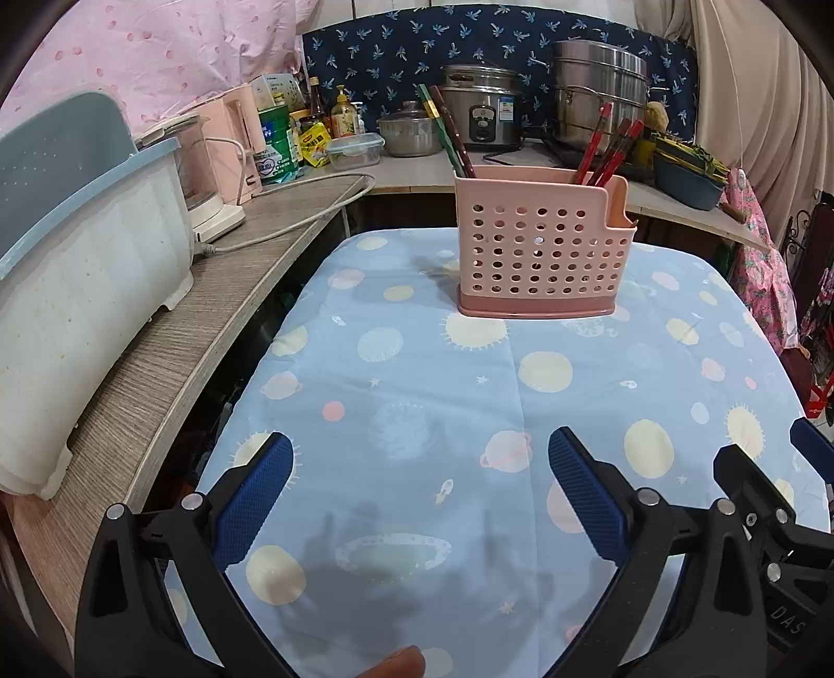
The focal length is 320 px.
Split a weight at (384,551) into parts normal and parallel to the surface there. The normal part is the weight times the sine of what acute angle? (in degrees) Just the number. 90
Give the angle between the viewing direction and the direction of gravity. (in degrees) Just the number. 46
